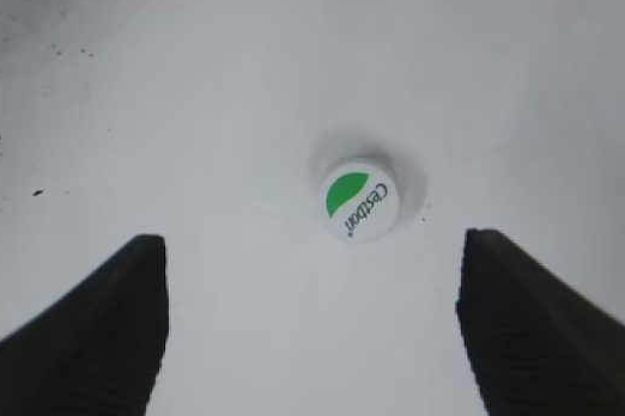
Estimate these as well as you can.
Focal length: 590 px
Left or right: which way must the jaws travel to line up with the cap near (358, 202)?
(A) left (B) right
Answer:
B
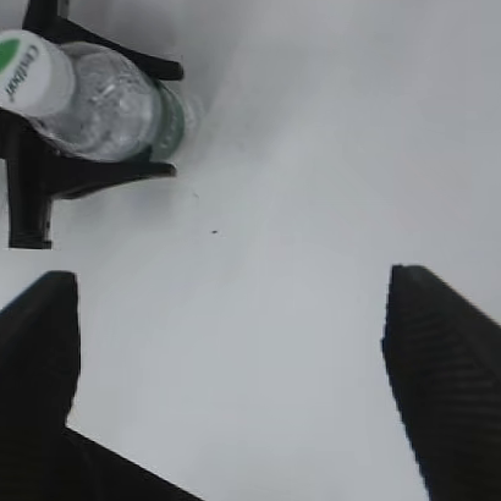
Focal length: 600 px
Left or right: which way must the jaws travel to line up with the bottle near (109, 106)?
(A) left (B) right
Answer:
A
